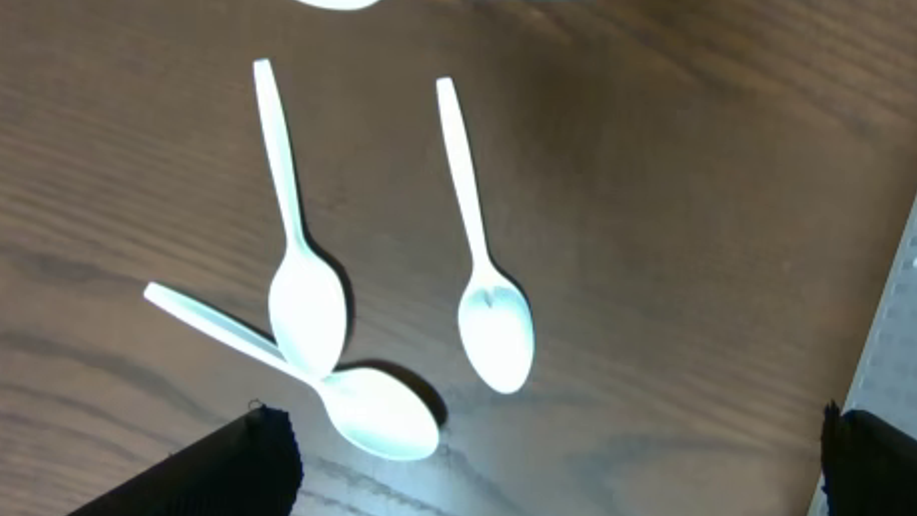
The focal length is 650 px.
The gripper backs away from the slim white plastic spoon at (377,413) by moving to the right.
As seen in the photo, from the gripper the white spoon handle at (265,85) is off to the left.
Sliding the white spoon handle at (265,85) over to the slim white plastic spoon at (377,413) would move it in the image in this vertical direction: down.
